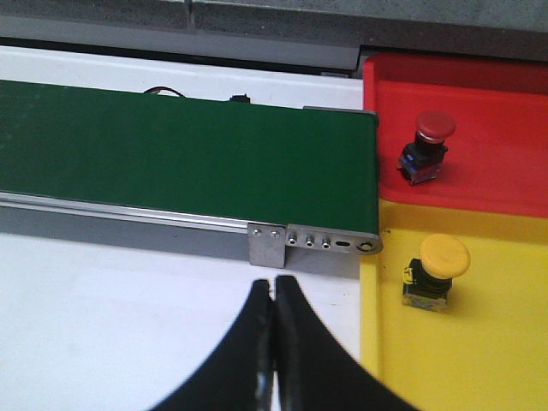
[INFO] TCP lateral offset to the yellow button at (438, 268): right 12.3 centimeters
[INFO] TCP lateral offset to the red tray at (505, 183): right 25.0 centimeters
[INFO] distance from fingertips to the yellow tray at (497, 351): 31.6 centimeters
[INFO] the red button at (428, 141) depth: 41.8 centimeters
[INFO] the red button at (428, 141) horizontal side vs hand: right
